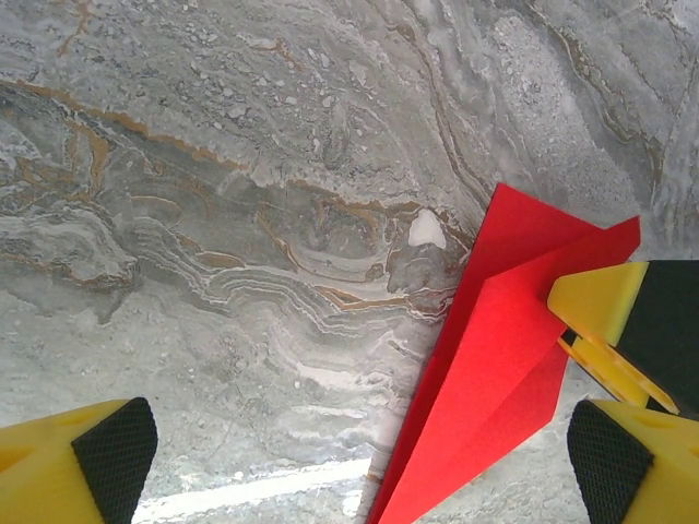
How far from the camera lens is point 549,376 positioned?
23.4 centimetres

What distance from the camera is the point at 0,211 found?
0.127 metres

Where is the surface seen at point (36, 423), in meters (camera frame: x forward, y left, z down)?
(0.078, 0.058, 0.029)

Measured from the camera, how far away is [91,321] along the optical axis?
0.138m

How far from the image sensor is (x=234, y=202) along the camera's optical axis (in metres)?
0.159

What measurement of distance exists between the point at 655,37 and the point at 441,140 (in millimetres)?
207

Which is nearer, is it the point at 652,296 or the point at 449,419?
the point at 652,296

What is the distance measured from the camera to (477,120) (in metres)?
0.214

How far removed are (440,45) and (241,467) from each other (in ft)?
0.670

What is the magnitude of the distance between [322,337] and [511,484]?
0.139 meters

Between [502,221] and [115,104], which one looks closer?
[115,104]

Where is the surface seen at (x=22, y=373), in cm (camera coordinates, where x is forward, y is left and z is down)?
(12.9, 10.2, 3.4)

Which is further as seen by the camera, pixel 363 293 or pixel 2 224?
pixel 363 293

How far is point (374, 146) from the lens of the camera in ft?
0.612

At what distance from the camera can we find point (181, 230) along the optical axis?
0.494 feet

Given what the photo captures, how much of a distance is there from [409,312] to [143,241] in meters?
0.113

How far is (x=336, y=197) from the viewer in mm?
178

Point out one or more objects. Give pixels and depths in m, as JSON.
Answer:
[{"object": "paper plane", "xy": [492, 371], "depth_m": 0.198}]
